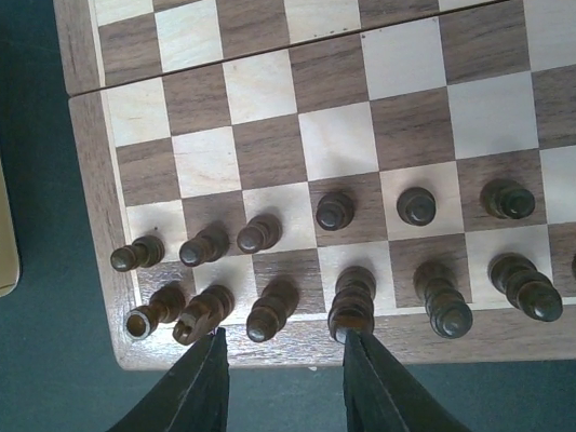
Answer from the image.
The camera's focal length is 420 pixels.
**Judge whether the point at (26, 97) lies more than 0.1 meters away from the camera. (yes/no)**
Yes.

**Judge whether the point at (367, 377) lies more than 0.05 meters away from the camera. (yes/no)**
Yes.

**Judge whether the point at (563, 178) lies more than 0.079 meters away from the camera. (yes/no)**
Yes.

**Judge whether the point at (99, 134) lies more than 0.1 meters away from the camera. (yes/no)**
Yes.

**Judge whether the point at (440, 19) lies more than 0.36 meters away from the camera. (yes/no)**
No.

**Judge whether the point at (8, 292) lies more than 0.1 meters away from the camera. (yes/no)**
Yes.

